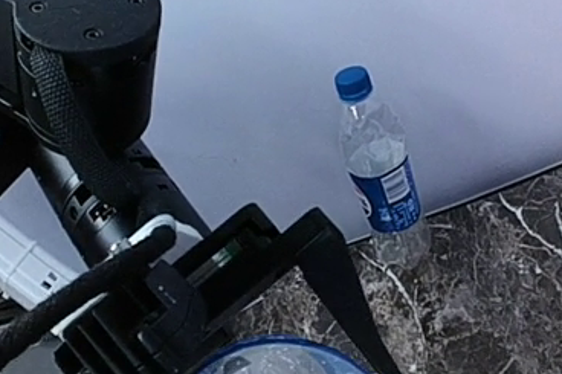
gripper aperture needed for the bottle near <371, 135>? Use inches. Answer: Approximately 2.2 in
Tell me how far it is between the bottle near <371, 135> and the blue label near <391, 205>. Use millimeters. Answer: Approximately 78 mm
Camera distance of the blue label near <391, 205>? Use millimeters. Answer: Approximately 494 mm
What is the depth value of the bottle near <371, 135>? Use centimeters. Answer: Approximately 46.2 cm
